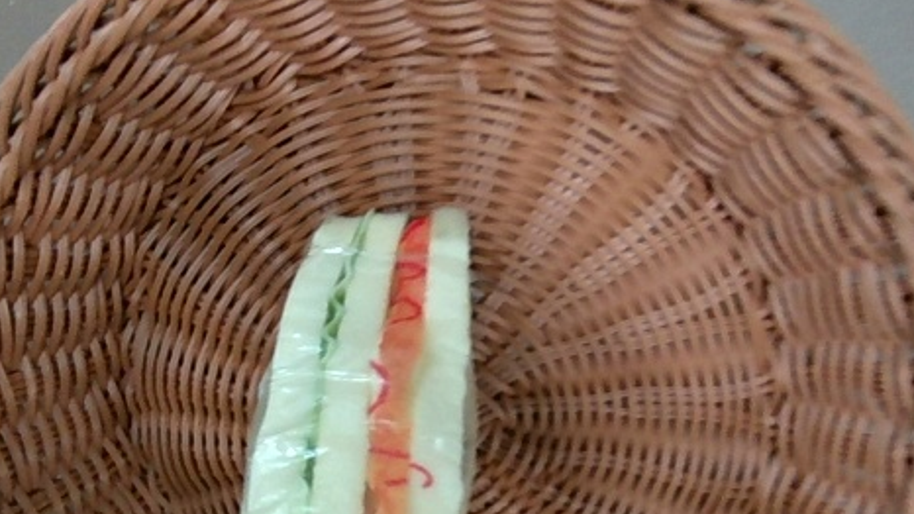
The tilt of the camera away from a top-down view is 9°.
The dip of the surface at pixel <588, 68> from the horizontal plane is 57°.
